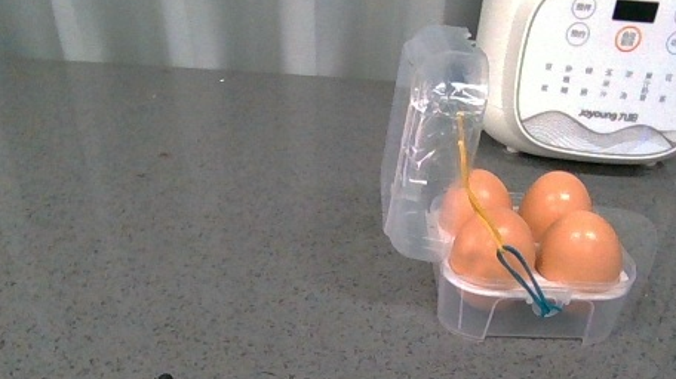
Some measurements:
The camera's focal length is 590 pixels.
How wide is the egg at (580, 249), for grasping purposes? It's about 39 millimeters across.
